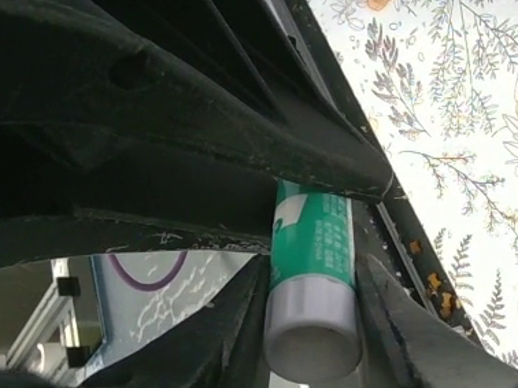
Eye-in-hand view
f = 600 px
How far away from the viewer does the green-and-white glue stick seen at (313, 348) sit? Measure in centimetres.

11.7

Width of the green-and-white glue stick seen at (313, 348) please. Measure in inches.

0.7

